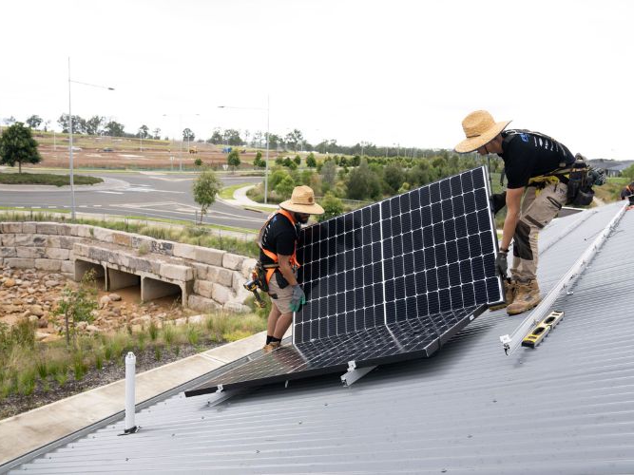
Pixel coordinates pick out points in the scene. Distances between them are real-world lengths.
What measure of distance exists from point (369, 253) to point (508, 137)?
7.19ft

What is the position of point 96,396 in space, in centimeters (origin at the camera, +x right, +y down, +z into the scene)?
(-373, 269, 898)

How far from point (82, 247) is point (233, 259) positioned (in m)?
9.60

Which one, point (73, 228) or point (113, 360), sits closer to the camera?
point (113, 360)

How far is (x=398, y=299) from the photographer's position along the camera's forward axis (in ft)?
19.9

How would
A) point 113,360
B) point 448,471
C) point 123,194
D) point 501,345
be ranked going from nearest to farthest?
point 448,471
point 501,345
point 113,360
point 123,194

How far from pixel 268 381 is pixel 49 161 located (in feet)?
278

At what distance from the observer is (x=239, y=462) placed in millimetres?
4102

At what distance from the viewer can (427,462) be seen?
10.4 ft

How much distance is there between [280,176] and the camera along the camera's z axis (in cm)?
4964

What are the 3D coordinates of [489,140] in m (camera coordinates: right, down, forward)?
(1.72, -0.97, 5.25)

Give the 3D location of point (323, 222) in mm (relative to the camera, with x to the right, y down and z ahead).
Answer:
(95, -209, 7484)

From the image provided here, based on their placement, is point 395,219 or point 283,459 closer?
point 283,459

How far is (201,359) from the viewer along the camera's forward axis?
10.8 meters

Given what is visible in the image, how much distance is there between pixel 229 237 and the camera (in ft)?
80.1

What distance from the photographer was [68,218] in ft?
94.4

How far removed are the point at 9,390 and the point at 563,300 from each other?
28.8 feet

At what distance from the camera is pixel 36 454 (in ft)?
19.8

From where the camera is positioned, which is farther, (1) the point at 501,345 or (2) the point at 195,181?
(2) the point at 195,181

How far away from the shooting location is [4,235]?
27.3 m

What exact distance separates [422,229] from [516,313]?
1.42 m

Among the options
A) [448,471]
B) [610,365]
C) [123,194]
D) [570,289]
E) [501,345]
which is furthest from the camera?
[123,194]

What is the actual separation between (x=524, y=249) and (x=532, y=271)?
0.27 metres
